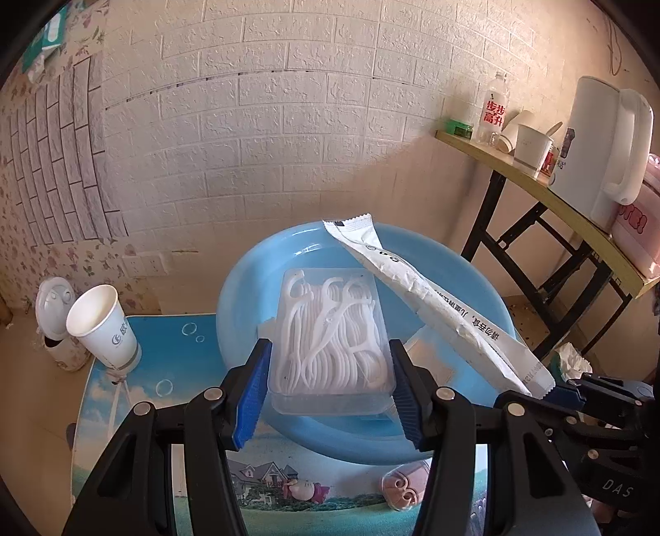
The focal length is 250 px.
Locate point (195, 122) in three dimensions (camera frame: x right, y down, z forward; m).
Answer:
(-0.316, -0.370, 0.451)

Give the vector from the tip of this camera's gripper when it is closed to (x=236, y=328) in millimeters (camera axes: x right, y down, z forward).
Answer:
(-66, 0, 39)

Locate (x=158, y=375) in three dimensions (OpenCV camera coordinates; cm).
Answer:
(-18.7, 10.5, 21.7)

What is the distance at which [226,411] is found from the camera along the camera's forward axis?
0.230 ft

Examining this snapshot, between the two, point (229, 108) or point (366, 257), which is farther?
point (229, 108)

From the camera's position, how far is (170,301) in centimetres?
80.5

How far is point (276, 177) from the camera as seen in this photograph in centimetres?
58.9

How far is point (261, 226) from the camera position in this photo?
676 mm

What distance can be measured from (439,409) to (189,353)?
10.40 inches

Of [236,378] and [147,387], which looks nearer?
[236,378]

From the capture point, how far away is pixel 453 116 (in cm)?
51.3

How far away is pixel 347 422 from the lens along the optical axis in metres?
0.20

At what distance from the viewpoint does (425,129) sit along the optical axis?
0.54 metres

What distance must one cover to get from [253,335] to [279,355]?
10.1cm

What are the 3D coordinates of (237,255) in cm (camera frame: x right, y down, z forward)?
(-27.5, -7.2, 72.5)

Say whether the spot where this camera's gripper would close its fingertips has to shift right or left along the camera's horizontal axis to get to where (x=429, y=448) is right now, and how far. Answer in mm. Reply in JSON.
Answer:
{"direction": "right", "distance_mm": 32}

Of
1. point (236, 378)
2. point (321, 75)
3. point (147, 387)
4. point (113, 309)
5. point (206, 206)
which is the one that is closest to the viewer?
point (236, 378)

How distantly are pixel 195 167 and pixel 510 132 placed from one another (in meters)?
0.85

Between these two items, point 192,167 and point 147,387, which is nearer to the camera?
point 147,387

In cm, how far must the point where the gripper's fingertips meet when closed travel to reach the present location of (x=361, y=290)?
3.4

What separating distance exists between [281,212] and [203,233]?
237 mm

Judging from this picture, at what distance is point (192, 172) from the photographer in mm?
534

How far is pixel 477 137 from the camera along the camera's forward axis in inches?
19.78

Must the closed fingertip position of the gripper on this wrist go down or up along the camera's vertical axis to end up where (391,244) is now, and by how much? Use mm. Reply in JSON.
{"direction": "up", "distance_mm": 77}

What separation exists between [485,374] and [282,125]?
0.60 m

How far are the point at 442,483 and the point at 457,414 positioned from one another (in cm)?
2.7

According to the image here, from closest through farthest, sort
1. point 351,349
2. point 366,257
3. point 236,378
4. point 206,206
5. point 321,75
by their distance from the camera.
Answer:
point 236,378, point 351,349, point 366,257, point 321,75, point 206,206
